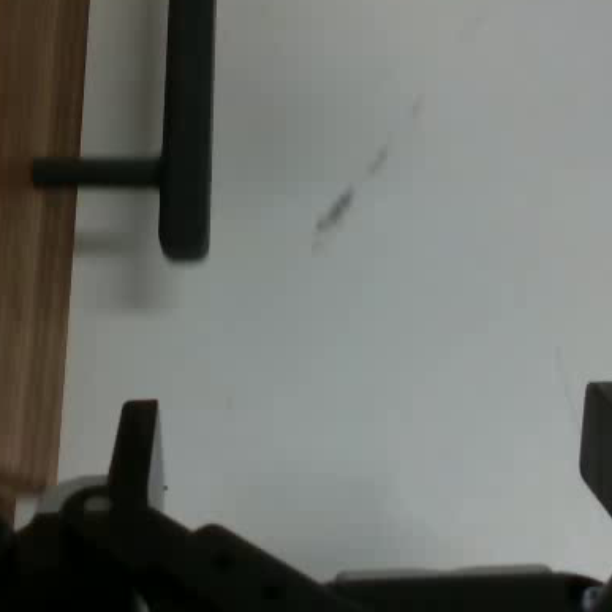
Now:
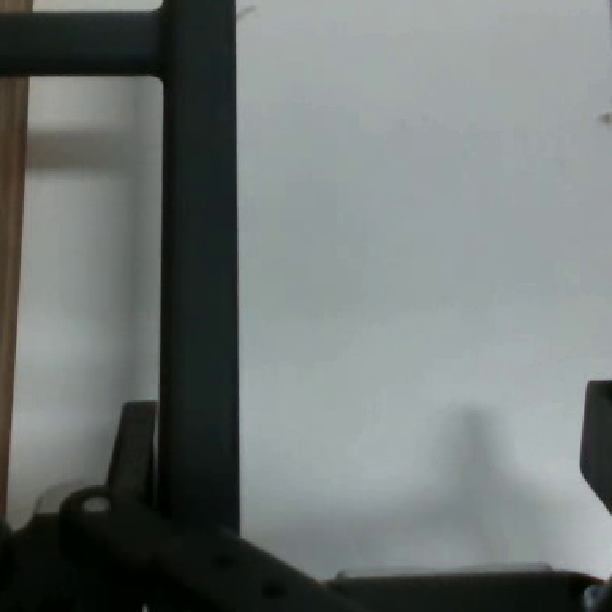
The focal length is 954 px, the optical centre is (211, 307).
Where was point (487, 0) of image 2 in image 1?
out of view
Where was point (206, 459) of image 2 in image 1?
out of view
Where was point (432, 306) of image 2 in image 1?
out of view
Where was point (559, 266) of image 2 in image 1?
out of view
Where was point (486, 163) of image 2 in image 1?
out of view
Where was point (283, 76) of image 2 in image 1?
out of view
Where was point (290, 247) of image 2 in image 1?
out of view
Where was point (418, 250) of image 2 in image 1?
out of view
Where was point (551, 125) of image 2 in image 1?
out of view
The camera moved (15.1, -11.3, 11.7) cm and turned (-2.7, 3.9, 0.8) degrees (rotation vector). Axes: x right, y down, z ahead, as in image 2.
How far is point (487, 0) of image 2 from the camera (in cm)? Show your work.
In image 1: out of view, so can't triangulate
Depth ≈ 26.7 cm
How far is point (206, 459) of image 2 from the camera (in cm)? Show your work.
In image 1: out of view, so can't triangulate
Depth ≈ 15.3 cm
